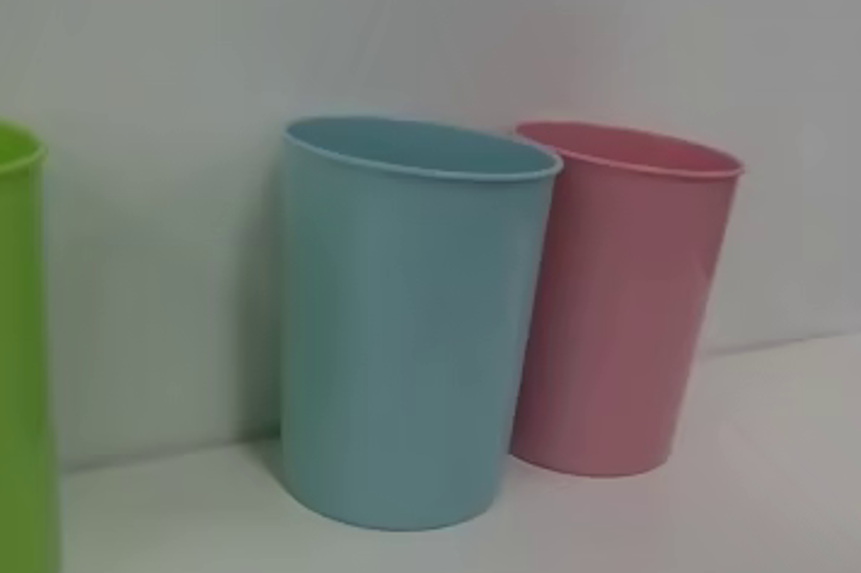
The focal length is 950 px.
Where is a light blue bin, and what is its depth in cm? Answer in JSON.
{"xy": [409, 288], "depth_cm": 52.3}
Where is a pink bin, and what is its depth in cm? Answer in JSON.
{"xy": [630, 252], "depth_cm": 61.7}
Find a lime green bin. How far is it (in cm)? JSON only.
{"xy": [6, 542], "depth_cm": 44.6}
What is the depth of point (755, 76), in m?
0.81
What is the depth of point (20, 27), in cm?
48.4
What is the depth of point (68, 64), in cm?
50.4
